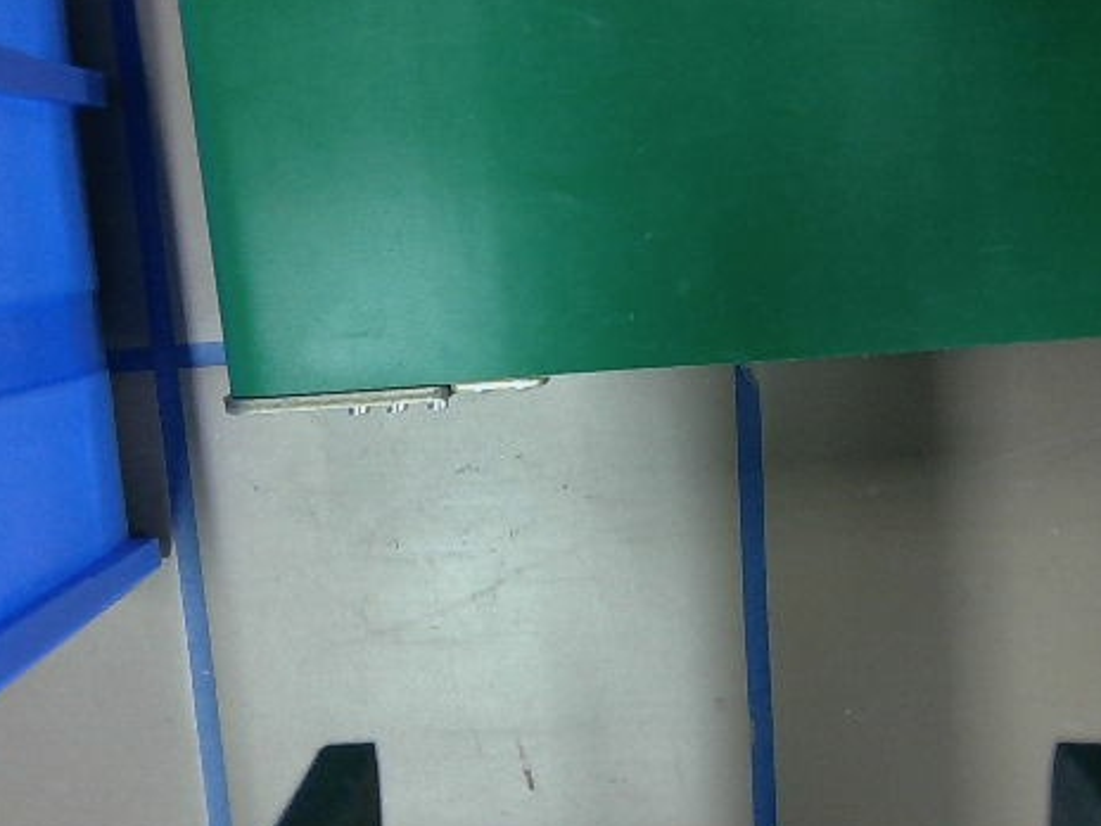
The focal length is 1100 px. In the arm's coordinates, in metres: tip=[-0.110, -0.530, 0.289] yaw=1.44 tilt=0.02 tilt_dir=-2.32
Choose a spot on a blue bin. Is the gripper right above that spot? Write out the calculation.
Blue bin: at (3, 549)
Where the gripper would land: (688, 436)
Gap right in the picture: about -0.233 m
Gap up in the picture: about -0.021 m
Picture right, in the arm's axes = (cos(yaw), sin(yaw)) = (cos(1.44), sin(1.44)) = (0.130, 0.991)
Picture up, in the arm's axes = (-sin(yaw), cos(yaw)) = (-0.991, 0.130)
Move = gap right * picture right + gap up * picture up = -0.233 * (0.130, 0.991) + (-0.021) * (-0.991, 0.130) = (-0.009, -0.234) m
Target = tip + move = (-0.110, -0.530) + (-0.009, -0.234) = (-0.119, -0.764) m
Length of the move = sqrt((-0.009)^2 + (-0.234)^2) = 0.234 m
Lined up (within 0.02 m)? 0.234 >= 0.02, so no
